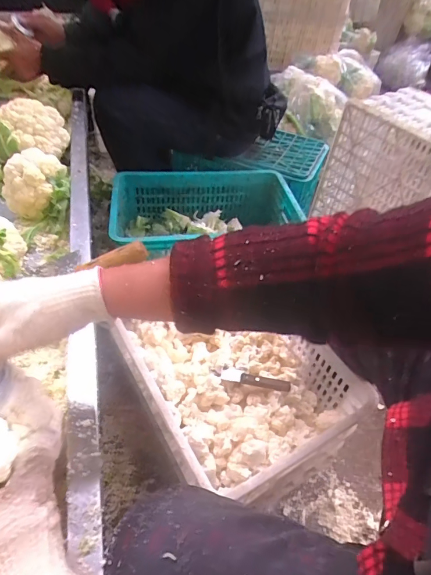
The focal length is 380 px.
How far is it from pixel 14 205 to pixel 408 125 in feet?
3.631

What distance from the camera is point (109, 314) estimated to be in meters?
0.348

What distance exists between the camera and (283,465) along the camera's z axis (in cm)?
57.5

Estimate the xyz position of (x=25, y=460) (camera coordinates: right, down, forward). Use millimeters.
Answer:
(-164, 149, 320)

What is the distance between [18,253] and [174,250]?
15.38 inches

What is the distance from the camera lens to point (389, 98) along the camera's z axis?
109.6 cm

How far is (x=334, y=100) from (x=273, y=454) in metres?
1.496

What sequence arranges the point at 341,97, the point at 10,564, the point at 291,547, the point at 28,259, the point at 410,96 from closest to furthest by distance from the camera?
the point at 10,564, the point at 291,547, the point at 28,259, the point at 410,96, the point at 341,97

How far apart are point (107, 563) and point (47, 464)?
99 millimetres

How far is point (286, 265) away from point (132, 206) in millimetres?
991

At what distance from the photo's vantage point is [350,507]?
30.73 inches

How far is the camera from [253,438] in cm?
67.8

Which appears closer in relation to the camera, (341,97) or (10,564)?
(10,564)

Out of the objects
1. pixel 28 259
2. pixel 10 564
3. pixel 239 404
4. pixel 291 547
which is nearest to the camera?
pixel 10 564

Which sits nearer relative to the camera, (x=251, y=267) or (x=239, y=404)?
(x=251, y=267)

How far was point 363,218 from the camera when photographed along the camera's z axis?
0.318 meters

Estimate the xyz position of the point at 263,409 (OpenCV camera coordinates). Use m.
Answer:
(0.091, 0.233, 0.729)

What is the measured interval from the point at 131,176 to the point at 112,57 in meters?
0.353

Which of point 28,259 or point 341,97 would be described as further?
point 341,97

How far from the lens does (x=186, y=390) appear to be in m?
0.727

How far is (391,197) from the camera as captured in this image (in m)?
1.461

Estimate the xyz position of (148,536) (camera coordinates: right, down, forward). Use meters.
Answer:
(-0.056, 0.208, 0.314)

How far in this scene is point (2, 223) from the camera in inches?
23.41
